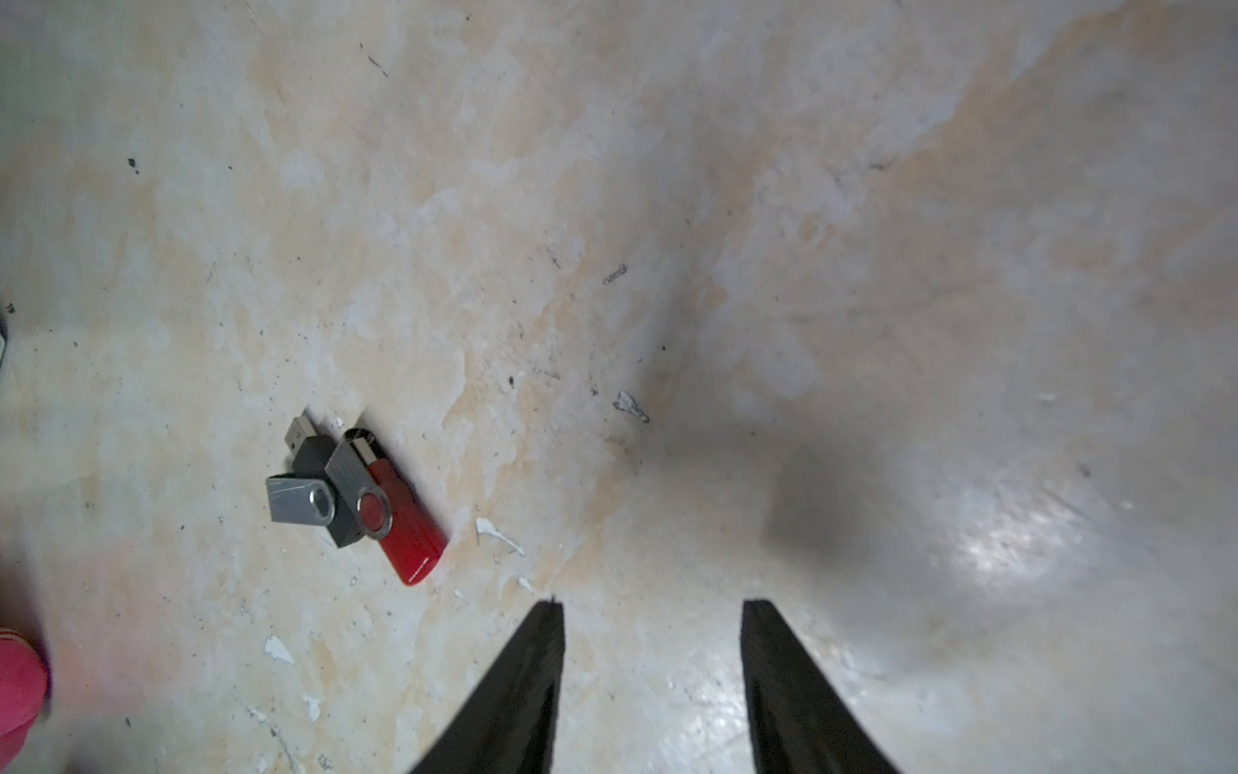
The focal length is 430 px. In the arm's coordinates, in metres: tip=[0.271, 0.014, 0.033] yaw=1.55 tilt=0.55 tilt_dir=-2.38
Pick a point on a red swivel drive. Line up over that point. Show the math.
Red swivel drive: at (356, 495)
Spot straight below the gripper: (671, 569)
Gap right in the picture ≈ -0.111 m
Gap up in the picture ≈ 0.008 m
Picture right, in the arm's axes = (cos(yaw), sin(yaw)) = (cos(1.55), sin(1.55)) = (0.021, 1.000)
Picture up, in the arm's axes = (-sin(yaw), cos(yaw)) = (-1.000, 0.021)
Move = gap right * picture right + gap up * picture up = -0.111 * (0.021, 1.000) + 0.008 * (-1.000, 0.021) = (-0.010, -0.111) m
New position = tip + move = (0.271, 0.014) + (-0.010, -0.111) = (0.261, -0.097) m
Distance to move = sqrt((-0.010)^2 + (-0.111)^2) = 0.111 m
Lined up before moving (within 0.02 m)? 0.111 >= 0.02, so no
